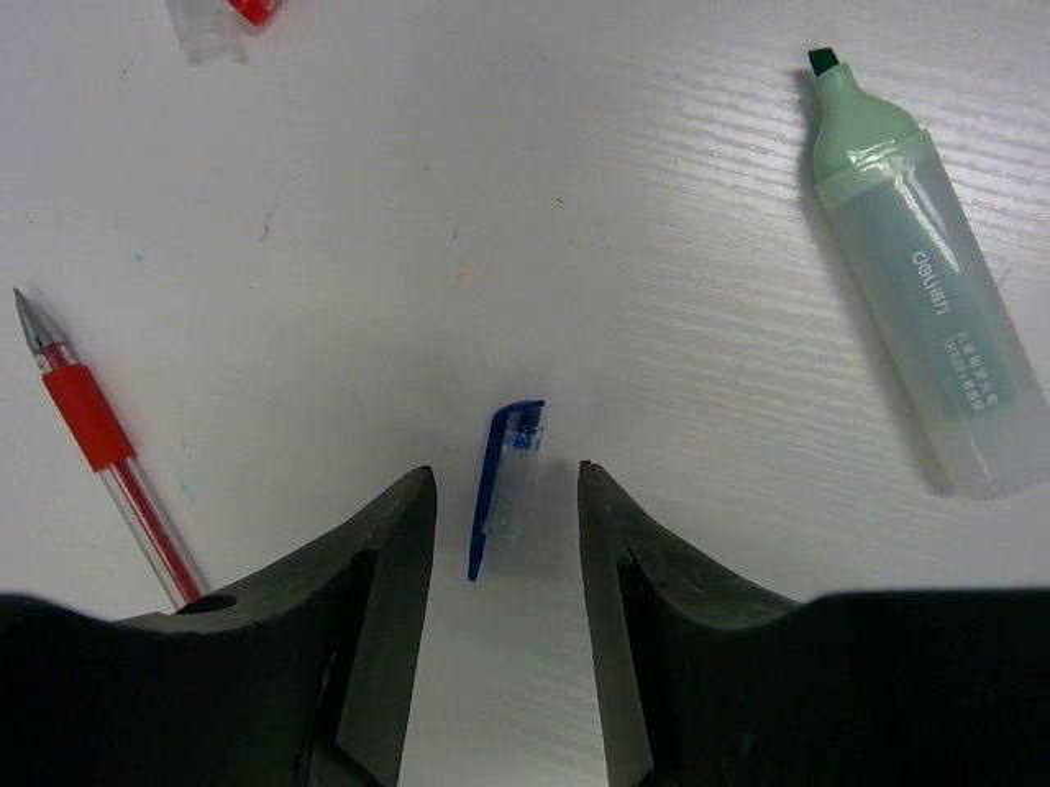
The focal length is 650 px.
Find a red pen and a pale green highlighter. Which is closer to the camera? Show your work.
Red pen: at (107, 443), depth ≈ 17.5 cm
Pale green highlighter: at (929, 353), depth ≈ 13.9 cm
Comparison: 13.9 < 17.5
Closer: pale green highlighter
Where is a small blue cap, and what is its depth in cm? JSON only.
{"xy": [507, 487], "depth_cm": 16.5}
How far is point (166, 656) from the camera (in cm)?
4.4
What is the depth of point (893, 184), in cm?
13.3
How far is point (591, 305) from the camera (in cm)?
15.6
